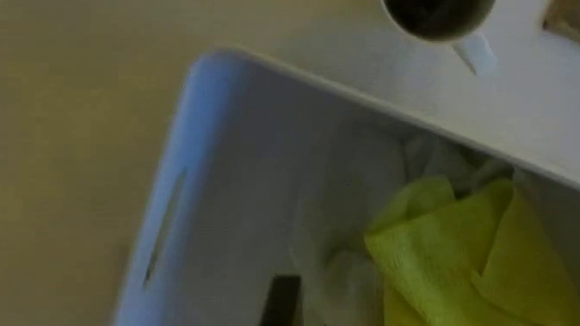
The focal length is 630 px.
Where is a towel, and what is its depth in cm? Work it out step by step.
Position in the image: (484, 319)
Edges: (383, 293), (579, 301)
Size in the image = √((579 - 383)² + (301 - 293)²) = 196 px
True size ≈ 16.6 cm
Depth = focal length × true size / size in the image = 630 × 16.6 / 196 = 53.4 cm
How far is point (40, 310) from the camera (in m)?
0.606
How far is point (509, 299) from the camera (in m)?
0.518
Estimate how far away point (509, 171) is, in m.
0.518
